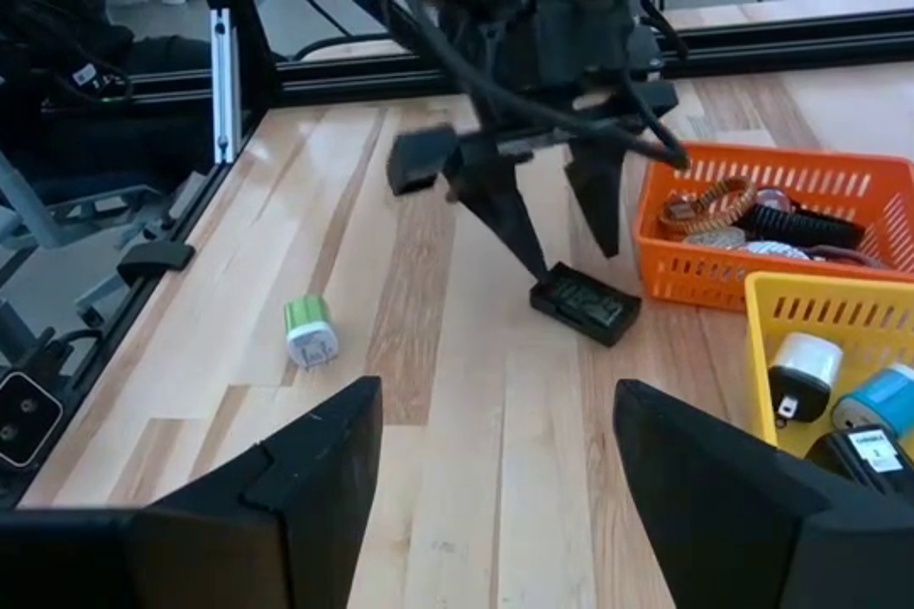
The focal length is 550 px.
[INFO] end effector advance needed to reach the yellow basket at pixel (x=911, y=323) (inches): 6.4
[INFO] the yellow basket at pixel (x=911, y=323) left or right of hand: right
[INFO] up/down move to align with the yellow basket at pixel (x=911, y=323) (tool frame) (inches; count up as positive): -2.0
